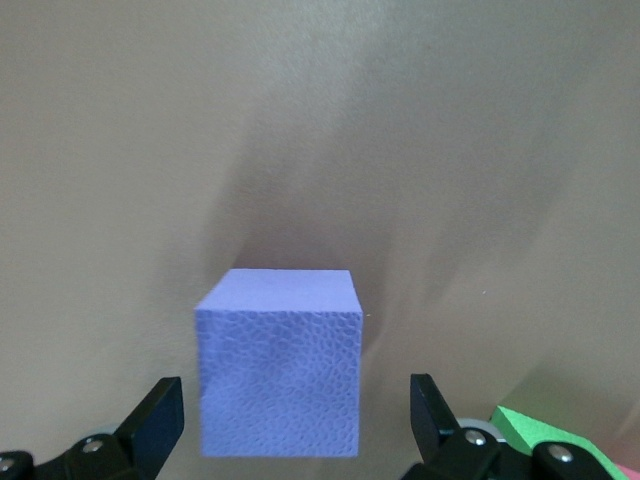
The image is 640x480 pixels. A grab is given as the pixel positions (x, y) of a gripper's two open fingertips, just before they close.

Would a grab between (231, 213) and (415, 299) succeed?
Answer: No

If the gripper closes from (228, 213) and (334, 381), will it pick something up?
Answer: No

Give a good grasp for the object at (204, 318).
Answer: [[191, 347], [378, 350]]

